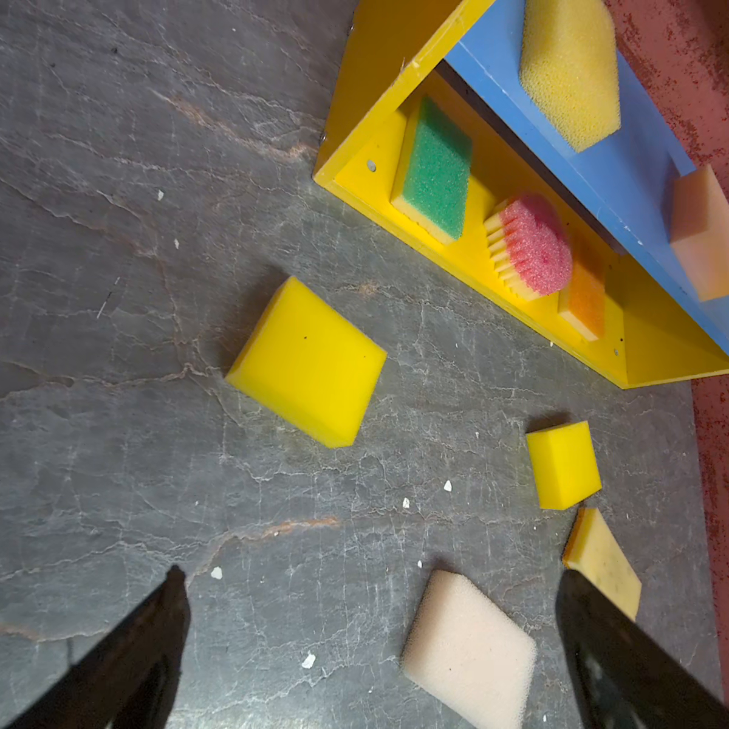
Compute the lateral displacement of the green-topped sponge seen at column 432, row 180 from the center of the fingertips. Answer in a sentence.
In the left-right direction, the green-topped sponge seen at column 432, row 180 is displaced from the claw by 0.058 m to the right.
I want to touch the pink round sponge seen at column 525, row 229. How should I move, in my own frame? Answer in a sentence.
The arm brings its fingertips to the pink round sponge seen at column 525, row 229 by translating the gripper 0.157 m to the right, 0.016 m up and 0.356 m forward.
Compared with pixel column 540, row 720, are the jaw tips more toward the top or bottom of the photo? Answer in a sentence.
The jaw tips are closer to the top edge than pixel column 540, row 720.
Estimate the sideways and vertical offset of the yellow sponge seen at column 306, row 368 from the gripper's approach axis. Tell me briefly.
You'd move 0.038 m to the left and 0.030 m down.
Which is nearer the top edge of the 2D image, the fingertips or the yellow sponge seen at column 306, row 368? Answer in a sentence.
The yellow sponge seen at column 306, row 368 is nearer the top of the 2D image than the fingertips.
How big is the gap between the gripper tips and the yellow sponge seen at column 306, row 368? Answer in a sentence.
The separation between the fingertips and the yellow sponge seen at column 306, row 368 measures 0.172 m.
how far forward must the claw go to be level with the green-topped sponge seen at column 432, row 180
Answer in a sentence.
The approach-axis offset between the TCP and the green-topped sponge seen at column 432, row 180 is 0.330 m.
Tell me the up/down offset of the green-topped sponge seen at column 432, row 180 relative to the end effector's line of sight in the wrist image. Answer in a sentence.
In the wrist view, the vertical jog that puts the tool tip in line with the green-topped sponge seen at column 432, row 180 is 0.059 m up.
